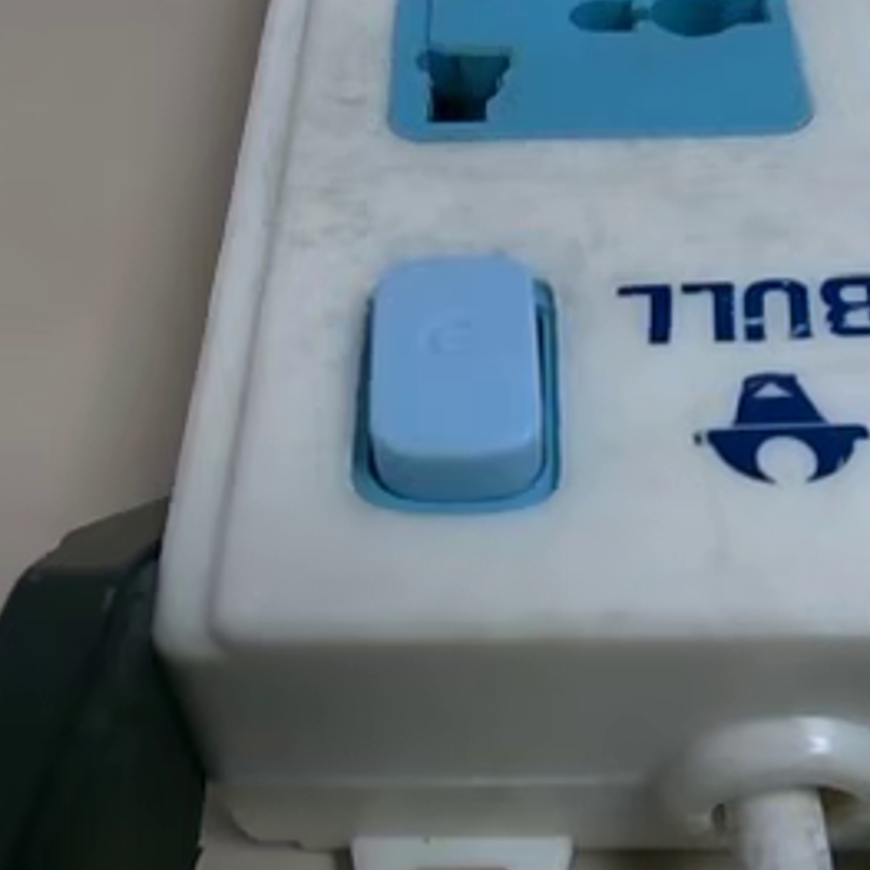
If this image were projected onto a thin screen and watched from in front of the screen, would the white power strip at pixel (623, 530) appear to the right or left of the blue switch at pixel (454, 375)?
Right.
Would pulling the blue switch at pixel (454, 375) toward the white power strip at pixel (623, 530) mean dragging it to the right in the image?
Yes.
